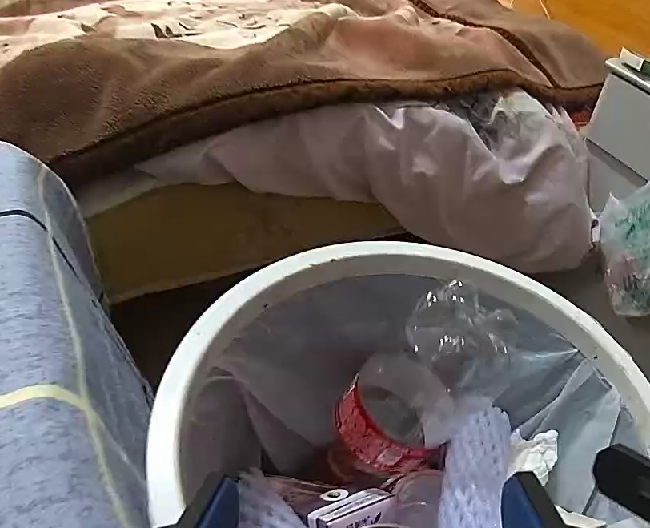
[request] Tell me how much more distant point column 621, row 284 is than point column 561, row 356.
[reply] 46.0 cm
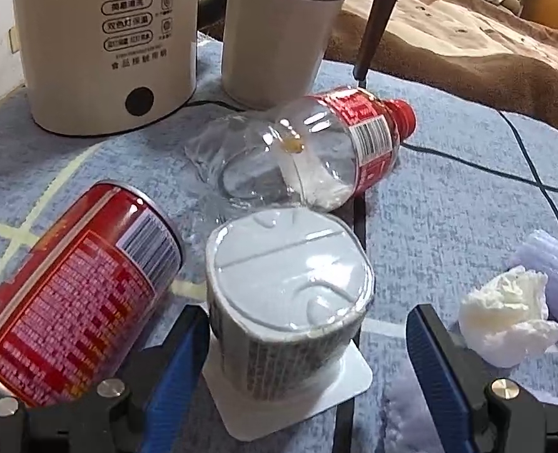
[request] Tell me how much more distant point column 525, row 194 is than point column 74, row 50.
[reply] 5.9 cm
